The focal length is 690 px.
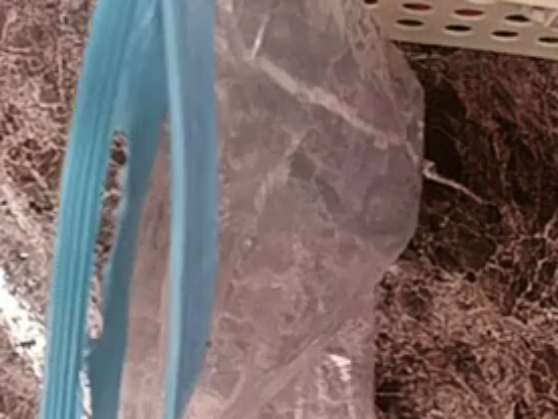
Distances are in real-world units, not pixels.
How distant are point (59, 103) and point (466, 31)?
134mm

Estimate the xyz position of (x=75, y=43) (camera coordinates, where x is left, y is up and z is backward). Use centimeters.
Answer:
(6.9, 5.8, -22.7)

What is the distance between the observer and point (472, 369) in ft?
0.694

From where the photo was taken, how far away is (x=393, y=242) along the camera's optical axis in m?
0.213

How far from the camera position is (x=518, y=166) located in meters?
0.216

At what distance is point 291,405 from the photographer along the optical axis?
20.7cm

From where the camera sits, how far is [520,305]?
0.697ft

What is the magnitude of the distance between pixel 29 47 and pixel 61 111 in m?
0.028

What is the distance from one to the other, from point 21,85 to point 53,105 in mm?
15

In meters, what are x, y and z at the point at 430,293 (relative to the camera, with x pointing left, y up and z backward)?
(-0.048, -0.026, -0.214)

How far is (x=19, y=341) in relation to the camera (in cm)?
21.9

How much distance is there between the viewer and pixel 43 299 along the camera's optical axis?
0.720 feet

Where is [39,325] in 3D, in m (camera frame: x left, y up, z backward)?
(0.080, -0.039, -0.219)

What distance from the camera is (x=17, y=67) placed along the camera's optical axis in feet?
0.745

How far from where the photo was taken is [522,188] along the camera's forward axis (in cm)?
21.5
